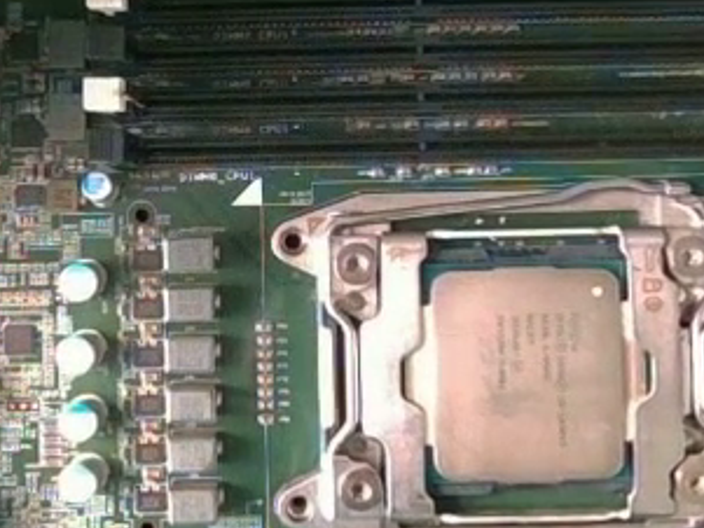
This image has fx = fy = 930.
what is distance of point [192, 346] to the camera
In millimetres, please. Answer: 189 mm.
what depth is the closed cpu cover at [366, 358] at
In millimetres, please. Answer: 192 mm.
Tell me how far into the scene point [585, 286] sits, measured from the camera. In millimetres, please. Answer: 191 mm.
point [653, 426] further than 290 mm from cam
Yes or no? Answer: No.
